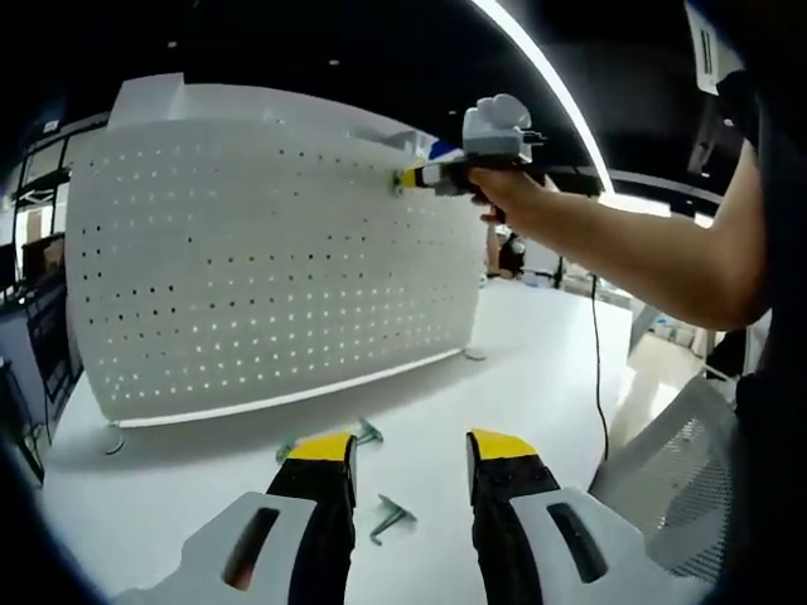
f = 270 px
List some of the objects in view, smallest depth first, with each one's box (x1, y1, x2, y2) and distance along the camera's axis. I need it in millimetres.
1. green metal hook: [369, 494, 417, 546]; 197 mm
2. green metal hook: [275, 439, 298, 464]; 251 mm
3. green metal hook: [357, 418, 383, 445]; 306 mm

